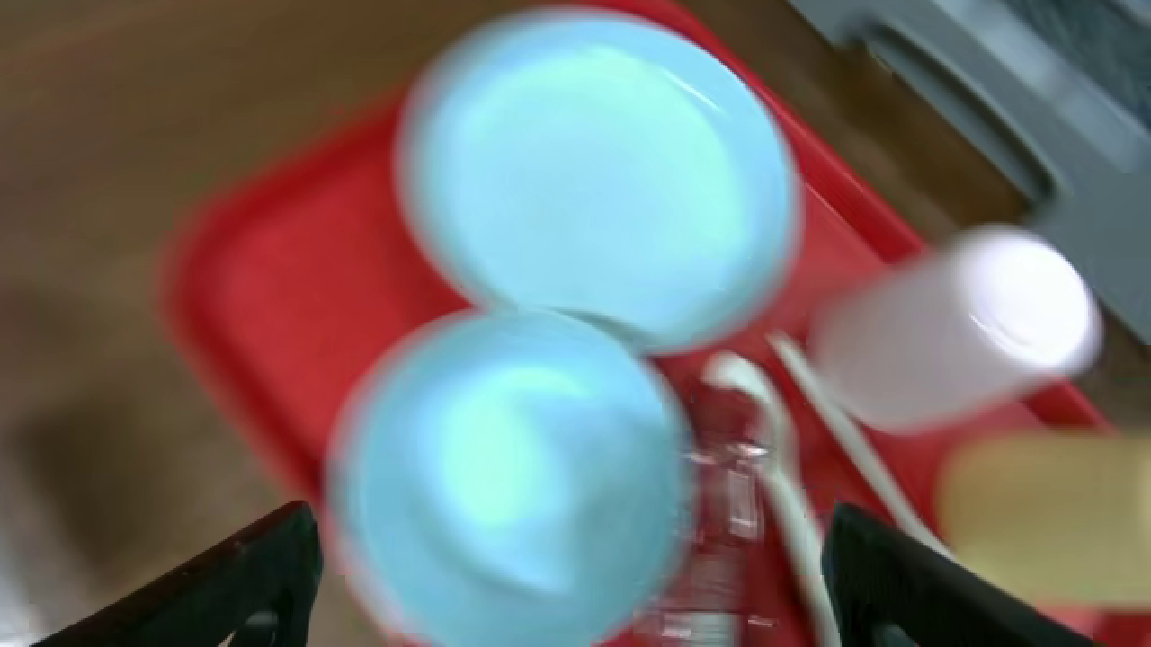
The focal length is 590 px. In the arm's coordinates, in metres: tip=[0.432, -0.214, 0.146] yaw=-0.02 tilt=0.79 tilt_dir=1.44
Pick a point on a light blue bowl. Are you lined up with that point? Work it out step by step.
Light blue bowl: pixel (513, 475)
Spot straight below the gripper: (534, 528)
Gap right in the image ≈ -0.009 m
Gap up in the image ≈ 0.020 m
Image right, in the arm's axes = (cos(yaw), sin(yaw)) = (cos(-0.02), sin(-0.02)) = (1.000, -0.020)
Image up, in the arm's axes = (-sin(yaw), cos(yaw)) = (0.020, 1.000)
Move = gap right × image right + gap up × image up = -0.009 × (1.000, -0.020) + 0.020 × (0.020, 1.000) = (-0.009, 0.020) m
New position = tip + move = (0.432, -0.214) + (-0.009, 0.020) = (0.423, -0.194) m
Distance to move = √((-0.009)² + 0.020²) = 0.022 m
Lined up (within 0.02 m)? 0.022 ≥ 0.02, so no
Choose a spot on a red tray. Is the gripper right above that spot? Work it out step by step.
Red tray: pixel (234, 306)
Spot straight below the gripper: (534, 528)
Gap right in the image ≈ -0.132 m
Gap up in the image ≈ 0.088 m
Image right, in the arm's axes = (cos(yaw), sin(yaw)) = (cos(-0.02), sin(-0.02)) = (1.000, -0.020)
Image up, in the arm's axes = (-sin(yaw), cos(yaw)) = (0.020, 1.000)
Move = gap right × image right + gap up × image up = -0.132 × (1.000, -0.020) + 0.088 × (0.020, 1.000) = (-0.130, 0.091) m
New position = tip + move = (0.432, -0.214) + (-0.130, 0.091) = (0.302, -0.123) m
Distance to move = √((-0.130)² + 0.091²) = 0.159 m
Lined up (within 0.02 m)? 0.159 ≥ 0.02, so no
